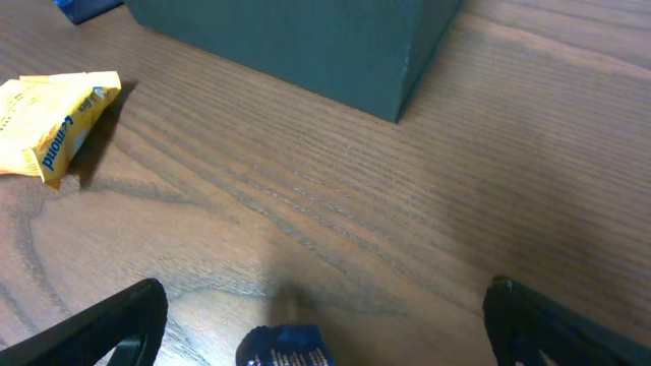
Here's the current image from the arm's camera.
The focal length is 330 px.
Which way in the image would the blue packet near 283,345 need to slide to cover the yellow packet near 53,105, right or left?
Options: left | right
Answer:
left
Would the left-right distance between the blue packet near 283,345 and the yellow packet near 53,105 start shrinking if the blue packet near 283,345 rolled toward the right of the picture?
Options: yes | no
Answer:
no
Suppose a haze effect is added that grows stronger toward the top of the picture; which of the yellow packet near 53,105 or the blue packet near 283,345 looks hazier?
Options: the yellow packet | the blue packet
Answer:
the yellow packet
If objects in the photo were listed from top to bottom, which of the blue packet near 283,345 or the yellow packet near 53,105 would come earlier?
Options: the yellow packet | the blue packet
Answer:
the yellow packet
